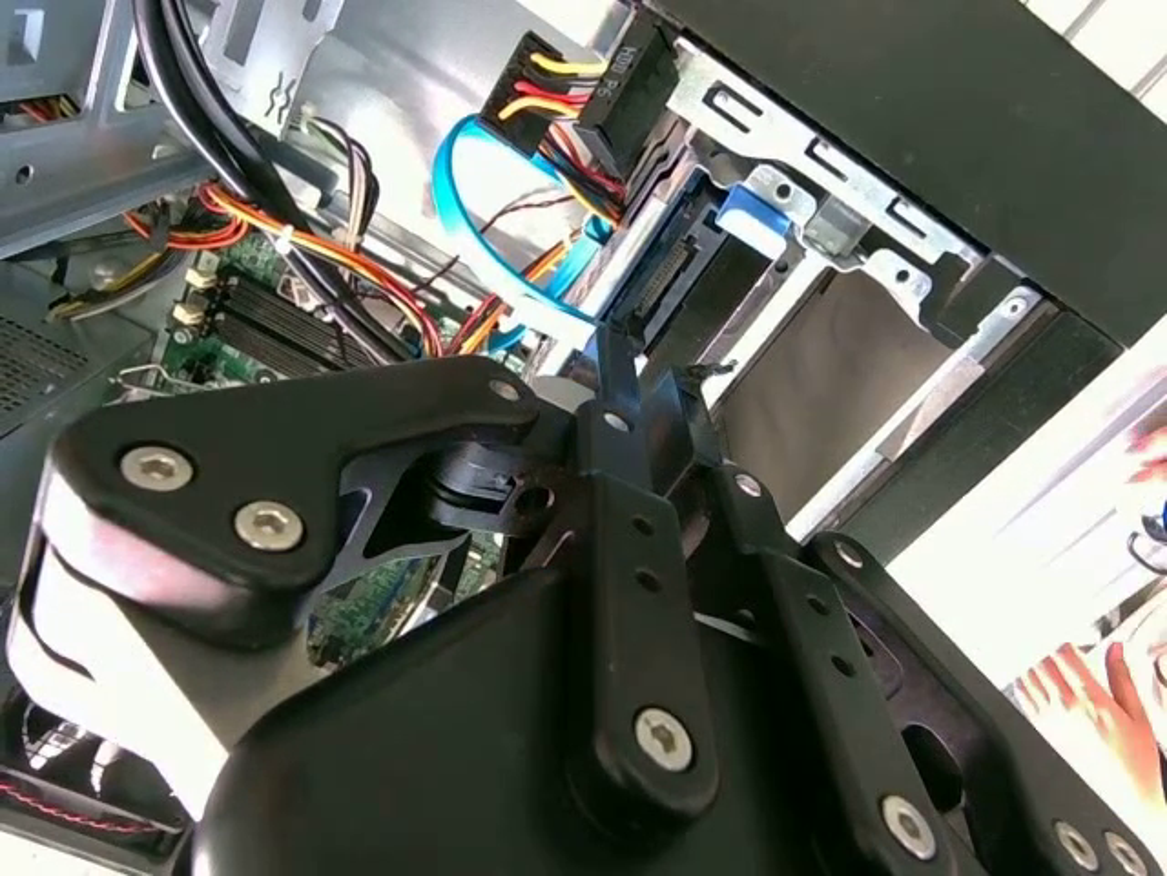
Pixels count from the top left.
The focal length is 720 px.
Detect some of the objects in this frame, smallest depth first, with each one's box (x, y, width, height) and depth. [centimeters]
1. black power connector: [576, 15, 102, 164]; 13.2 cm
2. orange wire: [498, 97, 84, 25]; 14.5 cm
3. black power connector: [480, 31, 83, 126]; 17.1 cm
4. black cable bundle: [133, 0, 281, 363]; 19.3 cm
5. orange wire: [206, 186, 237, 170]; 25.1 cm
6. orange wire: [458, 243, 109, 111]; 26.3 cm
7. black cable bundle: [310, 117, 71, 118]; 27.1 cm
8. orange wire: [124, 214, 126, 38]; 28.9 cm
9. black cable bundle: [49, 250, 139, 71]; 32.7 cm
10. green motherboard: [159, 235, 341, 433]; 44.1 cm

